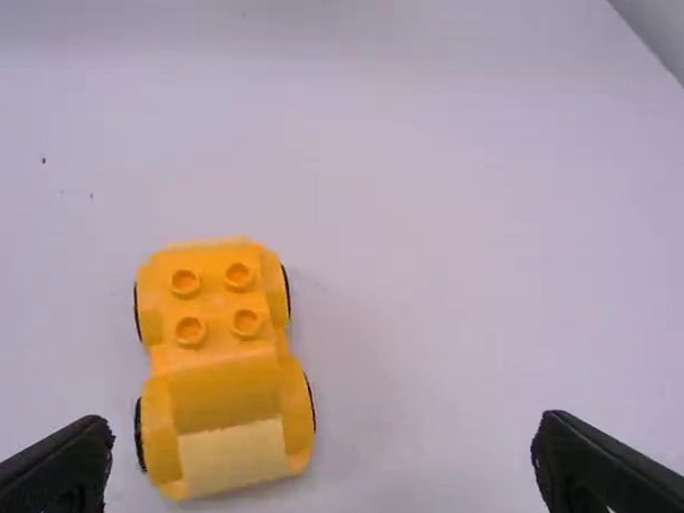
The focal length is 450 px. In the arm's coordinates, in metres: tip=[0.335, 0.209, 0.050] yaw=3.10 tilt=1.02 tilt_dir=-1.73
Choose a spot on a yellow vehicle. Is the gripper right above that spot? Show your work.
Yellow vehicle: pixel (224, 409)
Spot straight below the gripper: (287, 488)
Error right in the image: about -0.025 m
Error up in the image: about 0.017 m
Image right, in the arm's axes = (cos(yaw), sin(yaw)) = (cos(3.10), sin(3.10)) = (-0.999, 0.042)
Image up, in the arm's axes = (-sin(yaw), cos(yaw)) = (-0.042, -0.999)
Move = error right * image right + error up * image up = -0.025 * (-0.999, 0.042) + 0.017 * (-0.042, -0.999) = (0.024, -0.018) m
New position = tip + move = (0.335, 0.209) + (0.024, -0.018) = (0.359, 0.191) m
Length of the move = sqrt(0.024^2 + (-0.018)^2) = 0.030 m
Lined up (within 0.02 m)? 0.030 >= 0.02, so no
